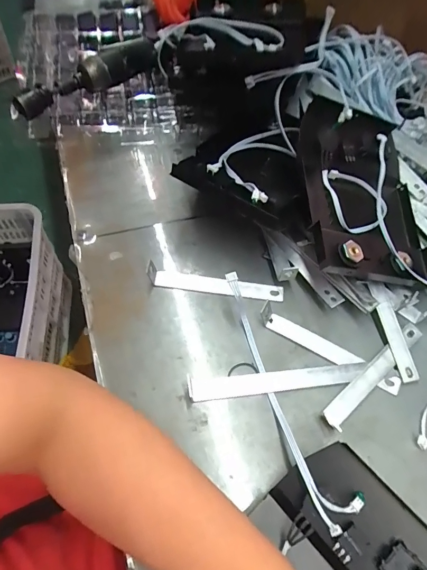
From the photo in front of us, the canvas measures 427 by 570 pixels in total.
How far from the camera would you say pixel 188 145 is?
53.0cm

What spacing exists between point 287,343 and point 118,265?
204mm

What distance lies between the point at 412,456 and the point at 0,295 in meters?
1.203

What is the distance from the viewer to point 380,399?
354 mm

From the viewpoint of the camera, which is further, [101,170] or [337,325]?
[101,170]

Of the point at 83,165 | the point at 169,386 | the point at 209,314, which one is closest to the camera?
the point at 169,386

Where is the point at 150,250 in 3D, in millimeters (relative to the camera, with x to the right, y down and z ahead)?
(-72, -39, 432)

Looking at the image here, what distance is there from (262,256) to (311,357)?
0.127m

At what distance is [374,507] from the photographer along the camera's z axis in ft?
0.928

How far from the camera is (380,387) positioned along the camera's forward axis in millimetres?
359

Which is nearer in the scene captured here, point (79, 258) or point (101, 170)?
point (79, 258)

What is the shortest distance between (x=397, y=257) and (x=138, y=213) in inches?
11.86

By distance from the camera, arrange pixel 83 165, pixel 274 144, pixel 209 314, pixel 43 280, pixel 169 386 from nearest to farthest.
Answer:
pixel 169 386 < pixel 209 314 < pixel 274 144 < pixel 83 165 < pixel 43 280

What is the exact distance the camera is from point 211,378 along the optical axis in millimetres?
357

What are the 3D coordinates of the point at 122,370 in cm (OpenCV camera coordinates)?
(-8.7, 8.2, 36.2)

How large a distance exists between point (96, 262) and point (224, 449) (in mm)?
241

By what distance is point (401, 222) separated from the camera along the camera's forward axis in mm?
459

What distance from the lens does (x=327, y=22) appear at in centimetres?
49.3

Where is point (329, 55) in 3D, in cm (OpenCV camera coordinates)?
(15.5, -30.7, 50.2)

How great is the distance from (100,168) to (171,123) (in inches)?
5.51

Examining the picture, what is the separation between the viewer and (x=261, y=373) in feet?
1.181

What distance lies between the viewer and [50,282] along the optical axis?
111.2 centimetres

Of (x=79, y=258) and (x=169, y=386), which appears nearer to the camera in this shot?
(x=169, y=386)
